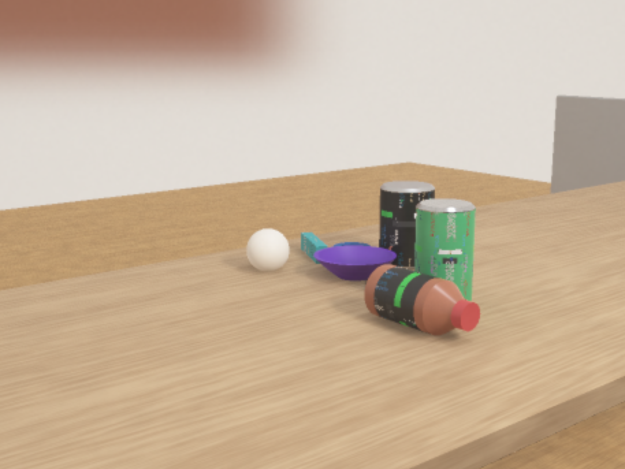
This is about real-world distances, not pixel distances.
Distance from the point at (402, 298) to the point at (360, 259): 268 mm
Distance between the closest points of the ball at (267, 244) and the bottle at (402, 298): 212 mm
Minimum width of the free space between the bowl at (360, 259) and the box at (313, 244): 23 mm
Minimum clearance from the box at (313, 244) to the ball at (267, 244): 45 mm
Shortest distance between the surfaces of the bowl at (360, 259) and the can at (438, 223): 80 mm
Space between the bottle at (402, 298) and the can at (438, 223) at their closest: 11 mm
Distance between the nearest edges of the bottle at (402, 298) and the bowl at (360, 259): 103 mm
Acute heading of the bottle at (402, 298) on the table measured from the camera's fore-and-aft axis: 39°
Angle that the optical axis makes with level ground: 12°
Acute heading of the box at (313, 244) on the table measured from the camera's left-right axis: 76°
